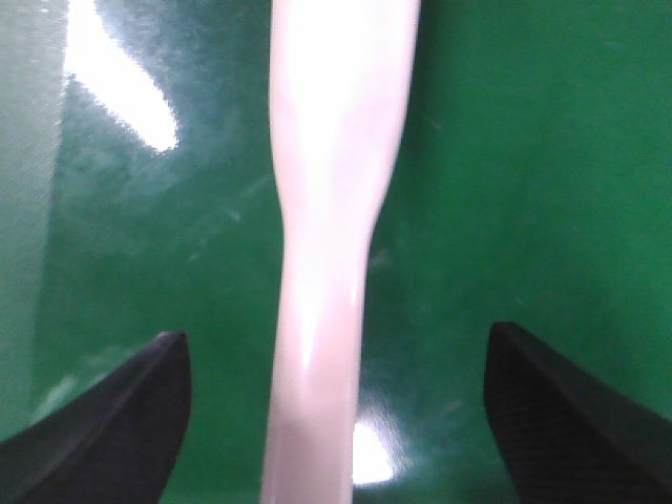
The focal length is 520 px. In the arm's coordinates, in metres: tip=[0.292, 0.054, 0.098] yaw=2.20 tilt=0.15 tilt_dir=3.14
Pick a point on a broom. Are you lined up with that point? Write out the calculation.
Broom: at (326, 261)
Going straight down, the gripper lands at: (328, 318)
Error right in the picture ≈ -0.001 m
Error up in the picture ≈ 0.016 m
Picture right, in the arm's axes = (cos(yaw), sin(yaw)) = (cos(2.20), sin(2.20)) = (-0.589, 0.808)
Picture up, in the arm's axes = (-sin(yaw), cos(yaw)) = (-0.808, -0.589)
Move = error right * picture right + error up * picture up = -0.001 * (-0.589, 0.808) + 0.016 * (-0.808, -0.589) = (-0.012, -0.010) m
Goal = tip + move = (0.292, 0.054) + (-0.012, -0.010) = (0.280, 0.044) m
Length of the move = sqrt((-0.012)^2 + (-0.010)^2) = 0.016 m
Lined up (within 0.02 m)? 0.016 < 0.02, so yes
